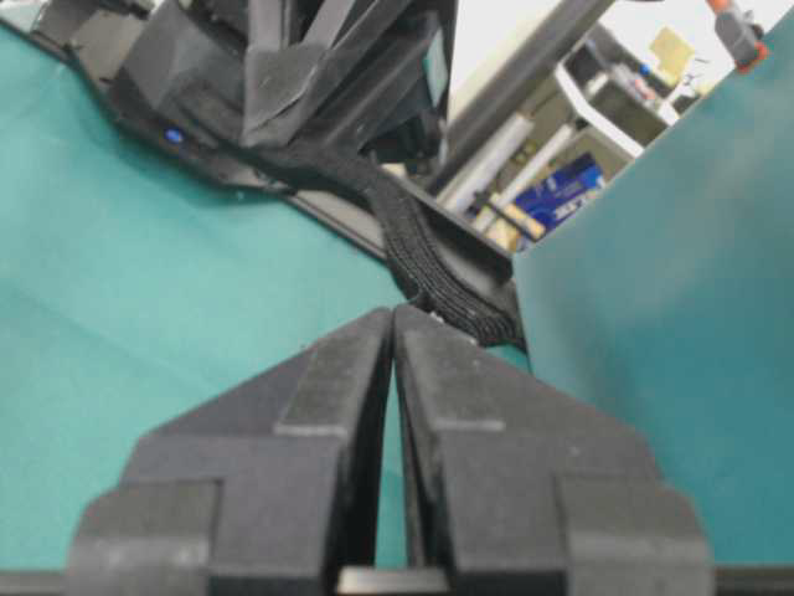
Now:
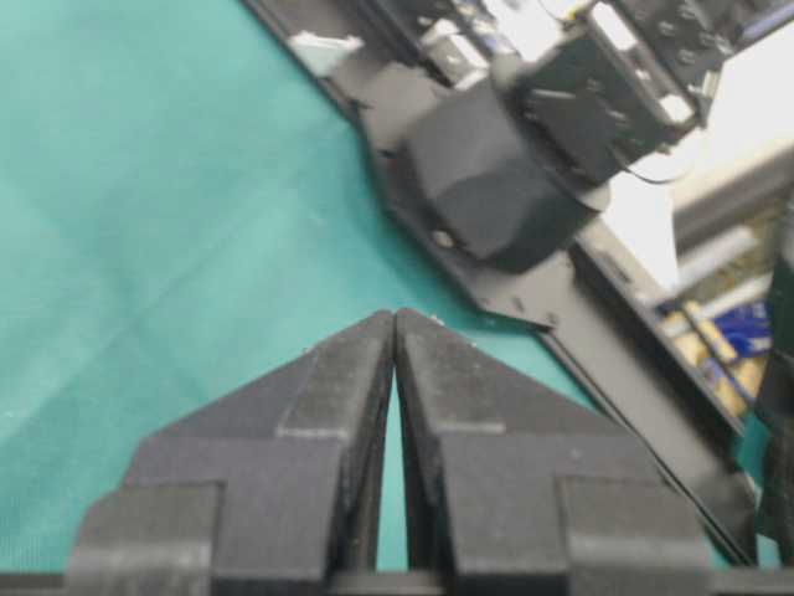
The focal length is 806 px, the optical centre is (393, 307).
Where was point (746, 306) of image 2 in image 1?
[540, 182]
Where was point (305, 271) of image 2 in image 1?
[55, 178]
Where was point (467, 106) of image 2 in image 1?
[160, 24]
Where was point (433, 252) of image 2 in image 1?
[166, 147]
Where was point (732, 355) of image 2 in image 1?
[541, 230]
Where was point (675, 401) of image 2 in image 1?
[434, 236]
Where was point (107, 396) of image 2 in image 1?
out of view
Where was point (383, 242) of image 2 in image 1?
[124, 150]
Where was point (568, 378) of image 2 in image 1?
[325, 229]
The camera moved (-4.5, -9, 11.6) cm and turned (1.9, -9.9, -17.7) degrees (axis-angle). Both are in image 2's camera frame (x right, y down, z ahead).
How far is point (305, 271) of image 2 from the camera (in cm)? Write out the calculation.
Match in image 1: (55, 178)
Lens distortion: small
With the camera's turn undone = (55, 178) rotated by (-1.9, 9.9, 17.7) degrees = (256, 140)
Shift in y = 140 - 271 = -131 px
Pixels from centre = 140 - 307 = -167 px
Depth = (focal length × move down - pixels from centre × move ahead) / shift = (806 × (-9) - (-167) × 11.6) / (-131) = (-7254 - (-1937.2)) / (-131) = -5316.8 / (-131) = 40.6 cm
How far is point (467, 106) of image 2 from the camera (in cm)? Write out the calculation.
Match in image 1: (160, 24)
Lens distortion: small
With the camera's turn undone = (160, 24) rotated by (-1.9, 9.9, 17.7) degrees = (393, 26)
Shift in y = 26 - 106 = -80 px
Pixels from centre = 26 - 307 = -281 px
Depth = (focal length × move down - pixels from centre × move ahead) / shift = (806 × (-9) - (-281) × 11.6) / (-80) = (-7254 - (-3259.6)) / (-80) = -3994.4 / (-80) = 49.9 cm
